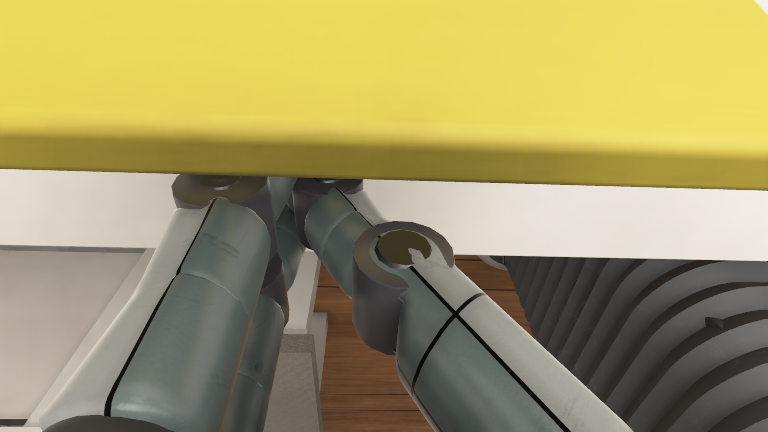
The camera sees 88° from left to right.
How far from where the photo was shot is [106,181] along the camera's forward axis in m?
0.25

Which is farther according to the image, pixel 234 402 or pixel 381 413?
pixel 381 413

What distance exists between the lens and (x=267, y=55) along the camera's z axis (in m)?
0.04

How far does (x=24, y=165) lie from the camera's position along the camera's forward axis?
4.0cm

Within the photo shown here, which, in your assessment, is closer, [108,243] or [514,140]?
[514,140]

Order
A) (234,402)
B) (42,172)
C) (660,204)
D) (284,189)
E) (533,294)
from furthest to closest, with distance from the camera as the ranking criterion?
(533,294) > (660,204) > (42,172) > (284,189) > (234,402)

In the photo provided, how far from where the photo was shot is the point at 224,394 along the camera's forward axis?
0.05 metres

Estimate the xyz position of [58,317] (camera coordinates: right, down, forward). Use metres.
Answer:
(-0.624, 0.194, 0.764)

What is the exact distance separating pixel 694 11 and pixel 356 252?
62 millimetres

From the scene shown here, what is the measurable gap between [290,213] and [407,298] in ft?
0.17

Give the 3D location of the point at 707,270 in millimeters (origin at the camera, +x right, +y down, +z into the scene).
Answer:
(356, 60, 439)

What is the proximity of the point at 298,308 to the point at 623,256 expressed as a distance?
83.5 cm

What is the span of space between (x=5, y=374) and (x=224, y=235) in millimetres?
897

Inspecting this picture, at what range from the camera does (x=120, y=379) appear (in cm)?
4.2

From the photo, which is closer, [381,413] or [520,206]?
[520,206]

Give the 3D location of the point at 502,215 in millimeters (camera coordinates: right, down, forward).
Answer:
(80, 0, 268)

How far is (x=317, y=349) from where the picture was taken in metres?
1.35

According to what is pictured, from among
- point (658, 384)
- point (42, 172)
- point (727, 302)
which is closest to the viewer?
point (42, 172)

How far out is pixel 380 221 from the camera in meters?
0.09

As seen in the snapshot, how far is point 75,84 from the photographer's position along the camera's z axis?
38mm

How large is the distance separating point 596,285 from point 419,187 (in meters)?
0.43

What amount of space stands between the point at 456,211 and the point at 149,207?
7.91 inches

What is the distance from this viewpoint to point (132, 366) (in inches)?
1.72
